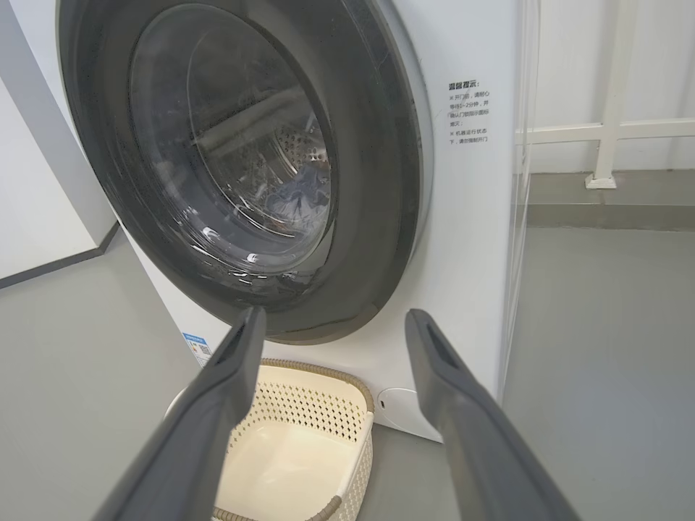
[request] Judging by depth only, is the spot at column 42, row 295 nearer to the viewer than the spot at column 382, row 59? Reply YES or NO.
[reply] NO.
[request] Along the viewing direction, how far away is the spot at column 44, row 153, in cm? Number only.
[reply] 136.3
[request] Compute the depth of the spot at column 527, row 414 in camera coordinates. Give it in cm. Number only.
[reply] 56.9
